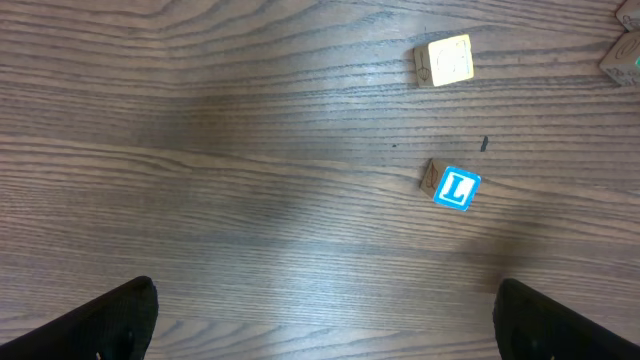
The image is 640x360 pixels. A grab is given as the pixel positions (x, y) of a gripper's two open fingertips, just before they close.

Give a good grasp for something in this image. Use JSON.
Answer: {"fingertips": [[392, 83], [482, 45]]}

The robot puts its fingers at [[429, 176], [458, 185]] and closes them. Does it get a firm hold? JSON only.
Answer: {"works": false, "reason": "too_narrow"}

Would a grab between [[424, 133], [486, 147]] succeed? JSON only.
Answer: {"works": false, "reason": "misses"}

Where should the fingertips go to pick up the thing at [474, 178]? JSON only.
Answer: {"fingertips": [[435, 221], [458, 139]]}

